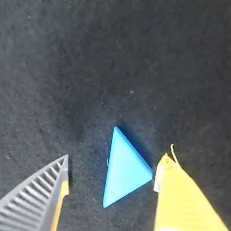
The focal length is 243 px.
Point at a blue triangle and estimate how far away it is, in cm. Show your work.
Pixel: (125, 171)
Edge pixels: (108, 167), (152, 172)
Size in the image = √((152 - 108)² + (172 - 167)²) = 44 px
Real size ≈ 2.5 cm
Depth = focal length × real size / size in the image = 243 × 2.5 / 44 = 13.8 cm
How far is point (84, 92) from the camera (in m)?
0.12
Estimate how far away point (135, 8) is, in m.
0.10
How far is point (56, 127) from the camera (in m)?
0.13
